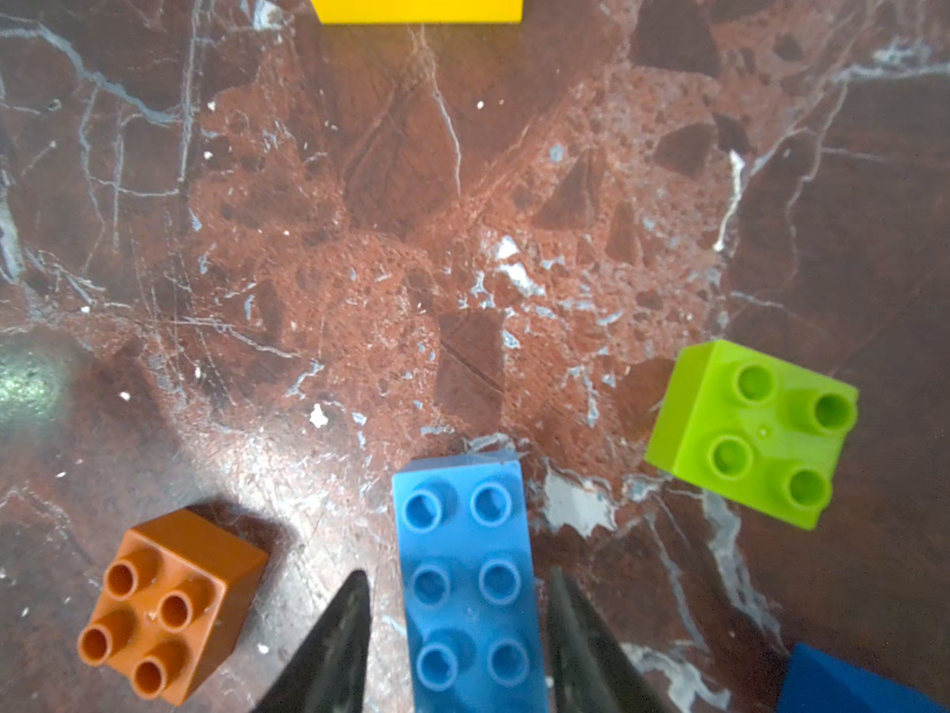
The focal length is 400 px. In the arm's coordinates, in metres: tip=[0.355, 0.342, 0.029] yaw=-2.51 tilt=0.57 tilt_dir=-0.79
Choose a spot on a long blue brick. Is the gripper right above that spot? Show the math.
Long blue brick: at (470, 580)
Where the gripper would land: (458, 588)
Offset right in the picture: about 0.003 m
Offset up in the picture: about 0.003 m
Picture right, in the arm's axes = (cos(yaw), sin(yaw)) = (cos(-2.51), sin(-2.51)) = (-0.807, -0.590)
Picture up, in the arm's axes = (-sin(yaw), cos(yaw)) = (0.590, -0.807)
Move = offset right * picture right + offset up * picture up = 0.003 * (-0.807, -0.590) + 0.003 * (0.590, -0.807) = (-0.001, -0.004) m
Target = tip + move = (0.355, 0.342) + (-0.001, -0.004) = (0.354, 0.338) m
Distance to move = sqrt((-0.001)^2 + (-0.004)^2) = 0.004 m
Lined up (within 0.02 m)? 0.004 < 0.02, so yes
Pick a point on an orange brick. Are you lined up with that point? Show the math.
Orange brick: at (171, 603)
Where the gripper would land: (458, 588)
Offset right in the picture: about -0.073 m
Offset up in the picture: about -0.007 m
Picture right, in the arm's axes = (cos(yaw), sin(yaw)) = (cos(-2.51), sin(-2.51)) = (-0.807, -0.590)
Picture up, in the arm's axes = (-sin(yaw), cos(yaw)) = (0.590, -0.807)
Move = offset right * picture right + offset up * picture up = -0.073 * (-0.807, -0.590) + (-0.007) * (0.590, -0.807) = (0.055, 0.049) m
Target = tip + move = (0.355, 0.342) + (0.055, 0.049) = (0.410, 0.391) m
Distance to move = sqrt(0.055^2 + 0.049^2) = 0.074 m
Lined up (within 0.02 m)? 0.074 >= 0.02, so no
